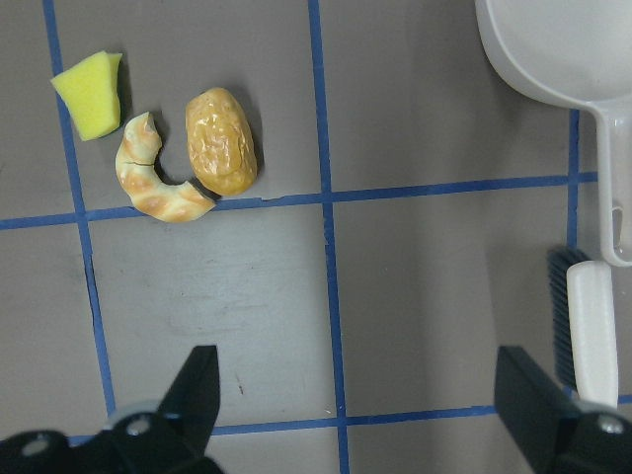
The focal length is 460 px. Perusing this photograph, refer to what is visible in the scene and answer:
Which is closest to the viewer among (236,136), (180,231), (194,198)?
(236,136)

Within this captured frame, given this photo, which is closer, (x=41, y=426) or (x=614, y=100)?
(x=614, y=100)

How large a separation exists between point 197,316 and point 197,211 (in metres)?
0.11

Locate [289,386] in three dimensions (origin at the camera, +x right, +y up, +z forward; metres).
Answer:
(-0.031, -0.153, 0.463)

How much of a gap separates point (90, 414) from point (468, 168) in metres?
0.45

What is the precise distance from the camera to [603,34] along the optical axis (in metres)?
0.43

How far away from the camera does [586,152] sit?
0.44m

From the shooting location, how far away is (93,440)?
0.302ft

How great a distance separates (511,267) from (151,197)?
13.85 inches

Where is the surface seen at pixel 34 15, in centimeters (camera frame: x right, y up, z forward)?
(-26.7, 20.6, 42.4)

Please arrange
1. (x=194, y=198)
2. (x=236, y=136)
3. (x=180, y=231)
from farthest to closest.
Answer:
(x=180, y=231) → (x=194, y=198) → (x=236, y=136)

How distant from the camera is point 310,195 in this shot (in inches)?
17.50

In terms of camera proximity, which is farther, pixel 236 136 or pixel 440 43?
pixel 440 43

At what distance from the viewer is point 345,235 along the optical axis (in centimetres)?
44.9

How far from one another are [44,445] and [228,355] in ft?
1.25

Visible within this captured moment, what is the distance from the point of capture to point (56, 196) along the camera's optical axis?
44.3cm

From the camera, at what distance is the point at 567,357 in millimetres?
459

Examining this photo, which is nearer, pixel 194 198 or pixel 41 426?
pixel 194 198

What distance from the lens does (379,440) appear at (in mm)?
469

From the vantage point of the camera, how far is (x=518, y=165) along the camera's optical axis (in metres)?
0.44

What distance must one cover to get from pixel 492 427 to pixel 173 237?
0.38 meters

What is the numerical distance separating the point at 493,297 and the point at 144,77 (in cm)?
40.0

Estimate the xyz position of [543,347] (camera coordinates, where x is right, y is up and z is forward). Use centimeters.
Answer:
(22.6, -11.3, 46.2)
